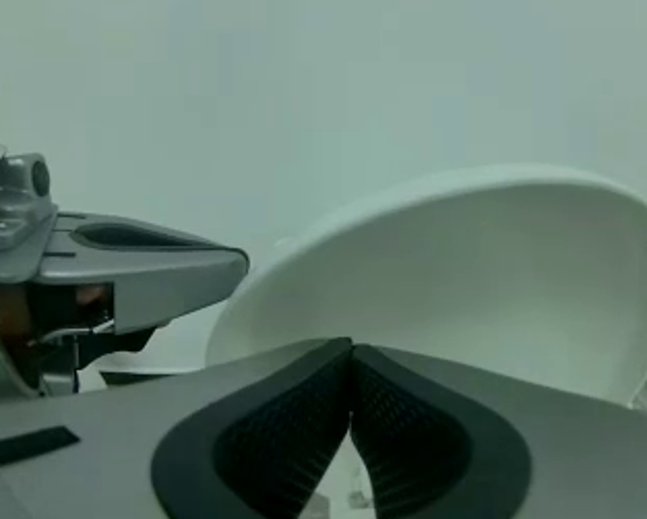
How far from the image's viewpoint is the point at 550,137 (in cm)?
43.0

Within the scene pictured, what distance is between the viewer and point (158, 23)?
0.419m

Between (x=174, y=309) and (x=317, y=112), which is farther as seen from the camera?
(x=317, y=112)

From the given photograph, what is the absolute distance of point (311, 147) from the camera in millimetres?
482

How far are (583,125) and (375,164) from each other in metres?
0.398

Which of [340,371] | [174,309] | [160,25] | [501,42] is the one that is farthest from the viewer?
[160,25]

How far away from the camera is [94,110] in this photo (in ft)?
1.613

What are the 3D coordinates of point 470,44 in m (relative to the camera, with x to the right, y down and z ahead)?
(0.231, -0.336, 0.385)

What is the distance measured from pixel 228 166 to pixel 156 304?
424mm

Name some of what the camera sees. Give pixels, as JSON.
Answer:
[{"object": "toilet lid", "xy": [509, 278]}]

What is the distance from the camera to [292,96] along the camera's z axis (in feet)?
1.479

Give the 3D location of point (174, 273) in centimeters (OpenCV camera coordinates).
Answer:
(-6.5, 0.8, 13.5)

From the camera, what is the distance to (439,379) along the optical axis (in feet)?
0.272

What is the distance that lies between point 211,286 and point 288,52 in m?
0.430

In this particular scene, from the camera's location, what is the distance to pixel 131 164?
525 millimetres

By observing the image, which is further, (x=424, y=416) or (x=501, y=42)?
(x=501, y=42)

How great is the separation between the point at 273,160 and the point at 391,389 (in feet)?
1.531

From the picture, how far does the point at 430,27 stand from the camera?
38.2cm
